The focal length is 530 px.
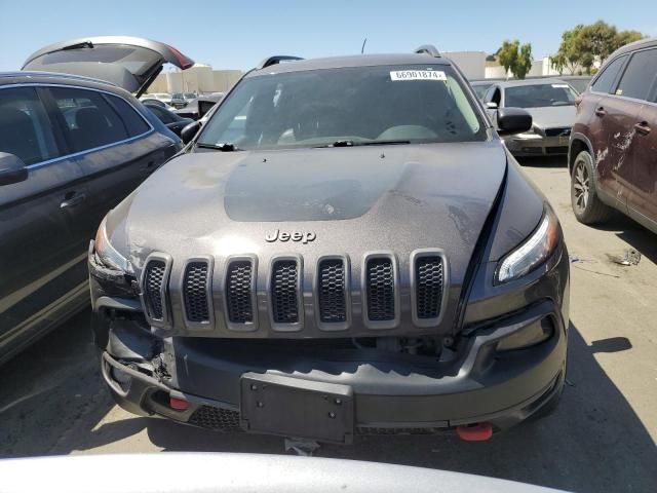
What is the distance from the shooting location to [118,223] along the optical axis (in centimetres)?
234

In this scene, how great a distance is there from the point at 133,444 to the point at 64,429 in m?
0.43

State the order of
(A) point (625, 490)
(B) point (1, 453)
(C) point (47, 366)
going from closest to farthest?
1. (A) point (625, 490)
2. (B) point (1, 453)
3. (C) point (47, 366)

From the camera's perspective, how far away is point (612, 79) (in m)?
5.30

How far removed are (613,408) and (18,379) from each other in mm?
3341

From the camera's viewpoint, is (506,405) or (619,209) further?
(619,209)

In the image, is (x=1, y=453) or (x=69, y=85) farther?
(x=69, y=85)

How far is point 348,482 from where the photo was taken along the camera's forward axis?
115cm

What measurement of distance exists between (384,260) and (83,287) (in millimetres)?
2357

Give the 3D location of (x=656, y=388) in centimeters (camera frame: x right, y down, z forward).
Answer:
(175, 76, 282)

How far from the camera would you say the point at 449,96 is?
330 cm

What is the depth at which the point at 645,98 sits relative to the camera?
14.7 ft

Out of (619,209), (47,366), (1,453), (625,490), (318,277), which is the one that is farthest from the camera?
(619,209)

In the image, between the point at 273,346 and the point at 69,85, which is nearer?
the point at 273,346

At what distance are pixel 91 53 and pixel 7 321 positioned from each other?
384 centimetres

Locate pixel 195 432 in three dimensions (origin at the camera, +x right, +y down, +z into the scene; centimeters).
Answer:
(-65, 92, 261)

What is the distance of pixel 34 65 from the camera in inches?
212

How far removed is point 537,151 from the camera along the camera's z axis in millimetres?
9648

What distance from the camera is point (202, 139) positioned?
332cm

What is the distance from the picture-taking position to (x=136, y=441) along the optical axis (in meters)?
2.56

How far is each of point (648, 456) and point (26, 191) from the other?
3.40 m

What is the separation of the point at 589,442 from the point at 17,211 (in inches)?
123

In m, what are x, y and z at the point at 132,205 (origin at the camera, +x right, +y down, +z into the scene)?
(-0.89, -0.19, 2.42)
